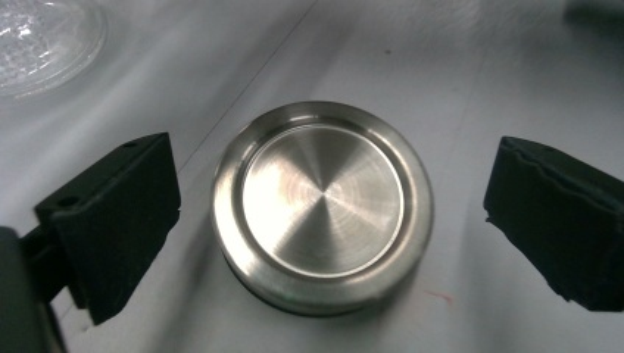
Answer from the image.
When the point at (x=571, y=163) and the point at (x=270, y=33) are compared by camera distance, the farther is the point at (x=270, y=33).
The z-distance from the camera to the point at (x=479, y=25) is 17.3 centimetres.
When the point at (x=202, y=63) and the point at (x=604, y=59) are compared by distance to the camera, the closer is the point at (x=202, y=63).
